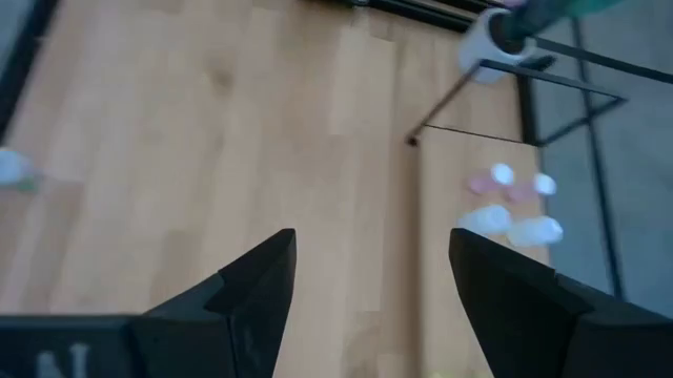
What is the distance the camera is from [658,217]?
185.2 cm

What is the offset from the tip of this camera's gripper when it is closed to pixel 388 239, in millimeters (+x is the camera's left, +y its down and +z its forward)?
(-65, 58, 368)

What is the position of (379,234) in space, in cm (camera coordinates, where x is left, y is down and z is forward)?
(-6.2, 6.9, 47.7)

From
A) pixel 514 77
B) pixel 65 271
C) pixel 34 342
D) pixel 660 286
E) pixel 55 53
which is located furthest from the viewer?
pixel 660 286

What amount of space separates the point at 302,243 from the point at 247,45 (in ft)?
0.993

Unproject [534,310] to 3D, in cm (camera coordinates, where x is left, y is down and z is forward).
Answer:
(-3.9, 2.4, 6.5)

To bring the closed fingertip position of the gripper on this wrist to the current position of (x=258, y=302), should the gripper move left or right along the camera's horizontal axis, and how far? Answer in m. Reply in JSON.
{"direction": "left", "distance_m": 0.027}

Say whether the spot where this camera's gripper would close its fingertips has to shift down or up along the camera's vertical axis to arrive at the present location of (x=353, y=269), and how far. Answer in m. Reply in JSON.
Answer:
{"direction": "down", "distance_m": 0.094}

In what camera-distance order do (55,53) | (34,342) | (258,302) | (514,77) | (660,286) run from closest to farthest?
(34,342) < (258,302) < (55,53) < (514,77) < (660,286)

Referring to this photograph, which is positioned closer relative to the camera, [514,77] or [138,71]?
[138,71]

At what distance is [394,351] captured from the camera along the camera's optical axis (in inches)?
17.26

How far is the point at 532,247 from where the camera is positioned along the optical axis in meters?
0.477

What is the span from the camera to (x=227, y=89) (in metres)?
0.479

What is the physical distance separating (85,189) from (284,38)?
34.2 cm

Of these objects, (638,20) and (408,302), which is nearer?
(408,302)

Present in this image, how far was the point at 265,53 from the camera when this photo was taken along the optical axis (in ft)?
1.671

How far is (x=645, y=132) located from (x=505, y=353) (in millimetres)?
2679

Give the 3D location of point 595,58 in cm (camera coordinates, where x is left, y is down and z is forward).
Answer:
(-160.9, -78.2, 207.2)

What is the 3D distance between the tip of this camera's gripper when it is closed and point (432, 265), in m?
0.356

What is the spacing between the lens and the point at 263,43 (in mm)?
512

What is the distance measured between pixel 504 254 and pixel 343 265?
380 mm

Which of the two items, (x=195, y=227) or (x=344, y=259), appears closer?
(x=195, y=227)

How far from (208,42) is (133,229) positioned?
0.921 feet

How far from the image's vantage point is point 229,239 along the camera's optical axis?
426 mm

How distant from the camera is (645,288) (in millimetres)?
1696

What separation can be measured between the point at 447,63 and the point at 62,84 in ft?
1.880

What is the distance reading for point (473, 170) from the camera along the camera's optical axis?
0.490m
